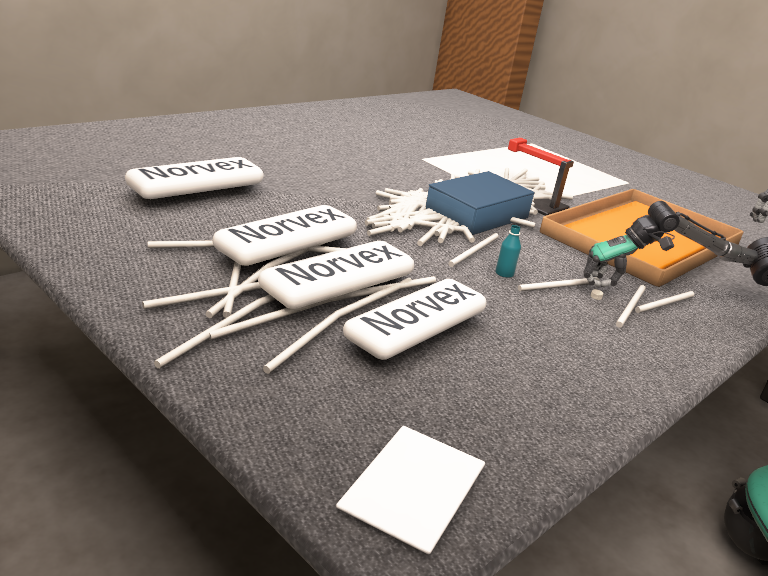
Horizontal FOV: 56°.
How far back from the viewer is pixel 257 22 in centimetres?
313.7

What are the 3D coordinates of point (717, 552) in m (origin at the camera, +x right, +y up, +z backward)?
(0.952, -0.755, -2.050)

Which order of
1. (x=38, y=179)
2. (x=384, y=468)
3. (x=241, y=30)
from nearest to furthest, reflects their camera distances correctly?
(x=384, y=468) < (x=38, y=179) < (x=241, y=30)

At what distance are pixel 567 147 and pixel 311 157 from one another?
114.4cm

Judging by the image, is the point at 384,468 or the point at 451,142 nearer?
the point at 384,468

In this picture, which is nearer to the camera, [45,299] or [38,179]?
[38,179]

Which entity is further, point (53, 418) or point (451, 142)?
point (451, 142)

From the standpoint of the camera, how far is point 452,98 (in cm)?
341.3

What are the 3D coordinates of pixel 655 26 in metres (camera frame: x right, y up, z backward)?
(1.298, 1.250, -3.432)

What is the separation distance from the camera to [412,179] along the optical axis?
2.317 meters

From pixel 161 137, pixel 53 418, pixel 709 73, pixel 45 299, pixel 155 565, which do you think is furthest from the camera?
pixel 709 73

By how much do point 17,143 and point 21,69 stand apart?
599 millimetres

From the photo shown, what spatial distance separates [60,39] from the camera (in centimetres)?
259.5

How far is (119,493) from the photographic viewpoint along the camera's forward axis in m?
1.932

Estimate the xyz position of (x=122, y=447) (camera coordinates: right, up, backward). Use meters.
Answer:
(-0.760, -0.463, -2.085)

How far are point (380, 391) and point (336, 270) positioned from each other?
333 mm

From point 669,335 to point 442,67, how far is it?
9.145 ft

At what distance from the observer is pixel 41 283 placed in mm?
1471

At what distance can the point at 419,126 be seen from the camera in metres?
2.892

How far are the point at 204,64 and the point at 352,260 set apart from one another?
6.083 ft

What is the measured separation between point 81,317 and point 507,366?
829mm

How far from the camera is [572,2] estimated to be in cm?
370.0

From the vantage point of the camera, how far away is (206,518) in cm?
189.9
